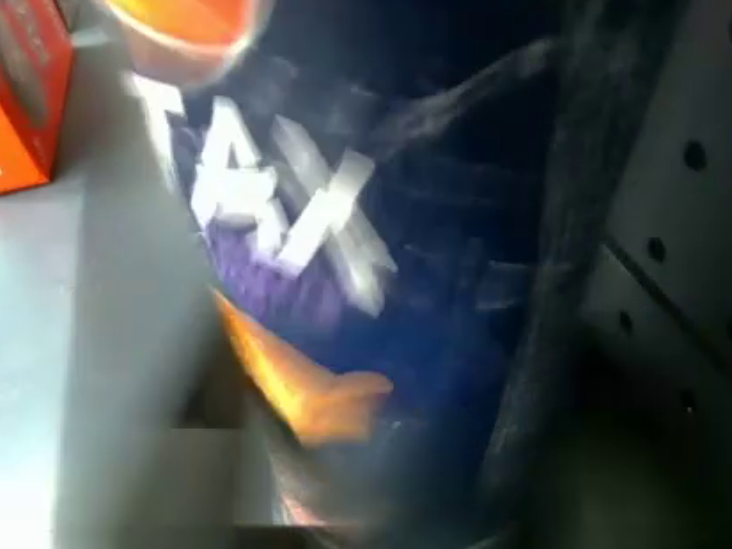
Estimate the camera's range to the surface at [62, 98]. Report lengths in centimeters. About 36.8 centimeters.
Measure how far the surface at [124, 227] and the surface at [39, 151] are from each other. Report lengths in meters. About 0.070 meters.
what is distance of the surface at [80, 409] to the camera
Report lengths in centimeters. About 21.6 centimeters.
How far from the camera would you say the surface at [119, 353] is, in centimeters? About 23.4 centimeters.
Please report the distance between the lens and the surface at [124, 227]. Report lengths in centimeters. About 29.2 centimeters.
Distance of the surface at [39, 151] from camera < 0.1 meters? No.
